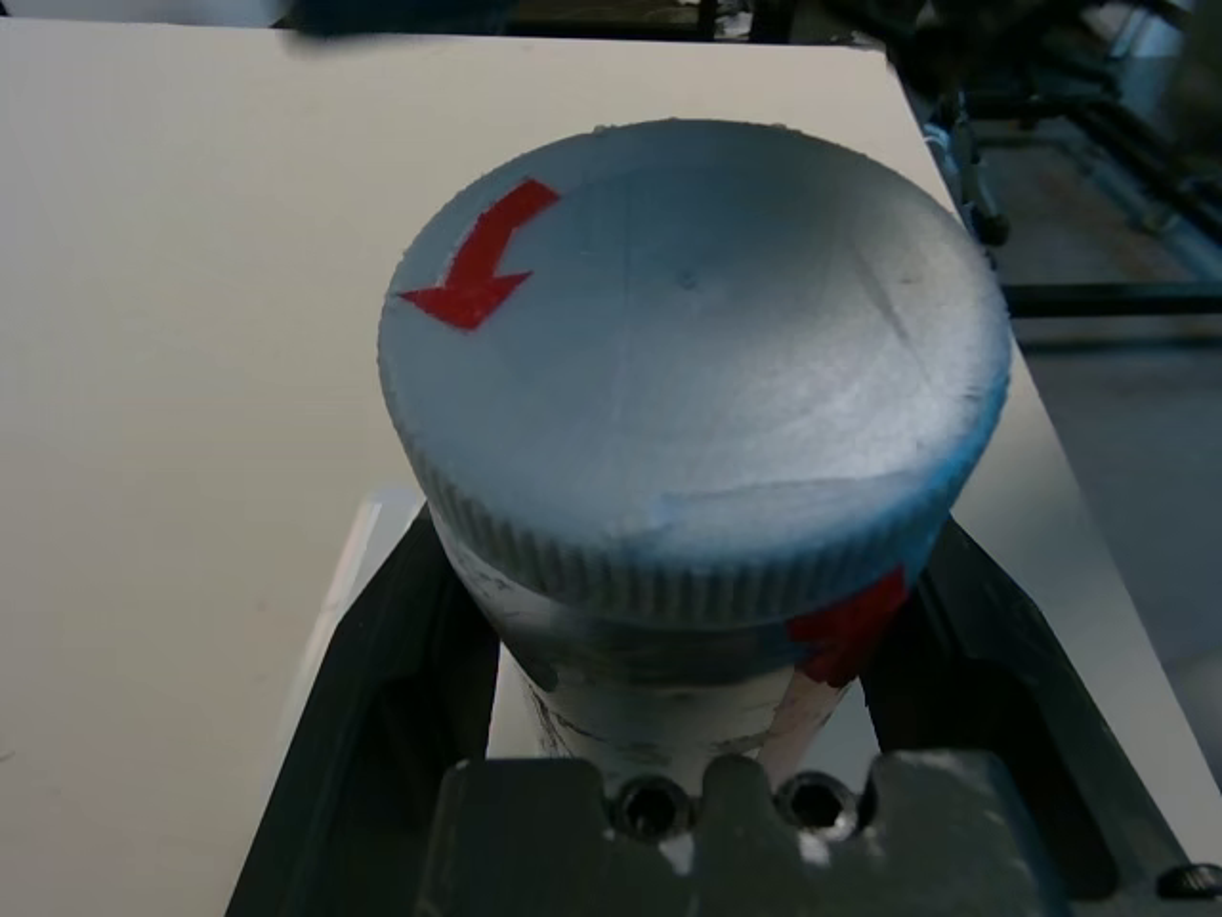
**The cap less wide than 1.2 inches?**
no

**Need depth of the curved red arrow at 472,291 from the camera. (in inches)**
2.8 inches

**What's the camera depth reading for the cap, in inches?**
2.6 inches

